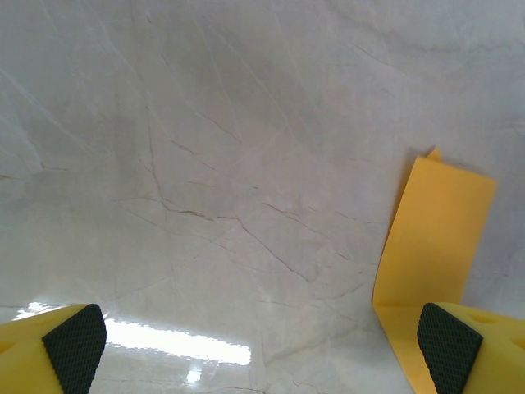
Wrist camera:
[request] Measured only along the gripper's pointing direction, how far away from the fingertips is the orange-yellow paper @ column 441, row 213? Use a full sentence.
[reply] The remaining forward travel before the fingers are even with the orange-yellow paper @ column 441, row 213 is 0.129 metres.
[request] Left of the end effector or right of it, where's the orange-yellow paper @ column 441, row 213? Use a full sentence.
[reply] To reach the orange-yellow paper @ column 441, row 213, the hand has to go right.
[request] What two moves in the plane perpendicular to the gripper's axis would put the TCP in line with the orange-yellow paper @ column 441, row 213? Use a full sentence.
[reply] Move the gripper 0.129 metres to the right and 0.035 metres down.
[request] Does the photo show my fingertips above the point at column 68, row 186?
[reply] No.
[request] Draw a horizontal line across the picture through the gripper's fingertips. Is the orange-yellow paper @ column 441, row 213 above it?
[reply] Yes.
